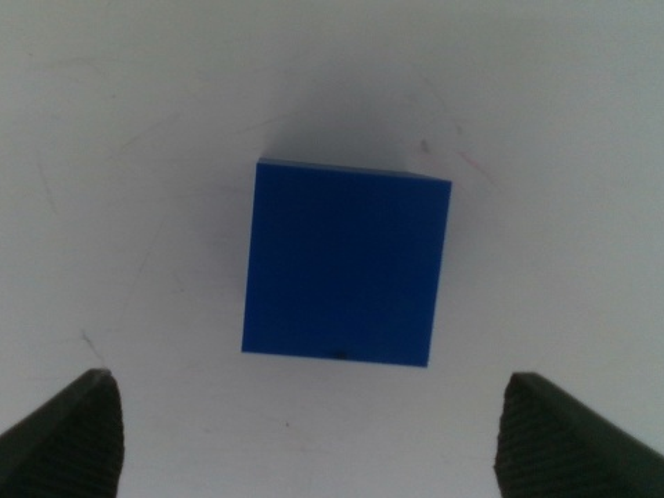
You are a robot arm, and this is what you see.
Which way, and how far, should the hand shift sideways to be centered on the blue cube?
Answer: The arm's lateral step to align the jaws with the blue cube is 1.1 centimeters right.
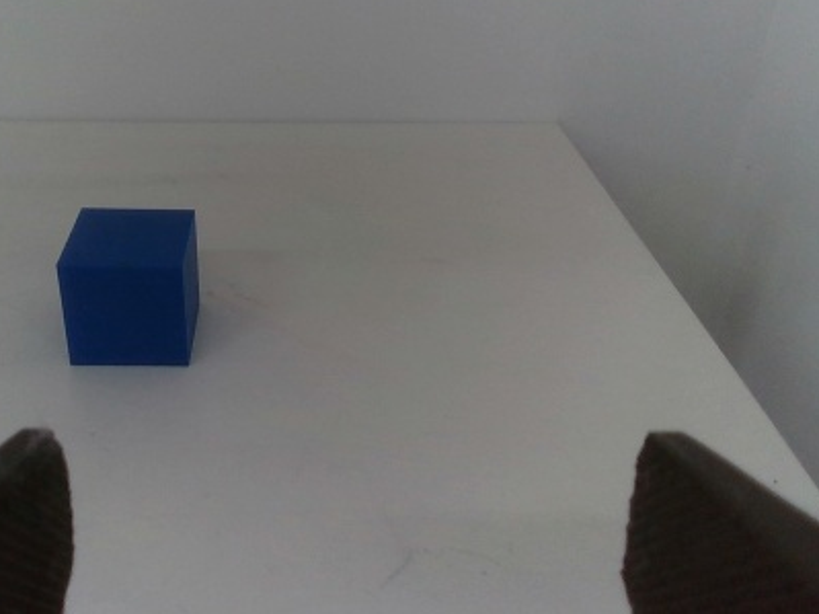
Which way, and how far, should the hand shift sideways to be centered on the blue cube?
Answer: The arm's lateral step to align the jaws with the blue cube is 8.2 centimeters left.
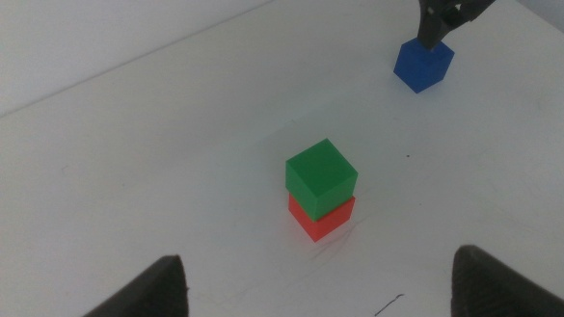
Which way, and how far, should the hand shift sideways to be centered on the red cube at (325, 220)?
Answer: The arm's lateral step to align the jaws with the red cube at (325, 220) is 1.4 centimeters right.
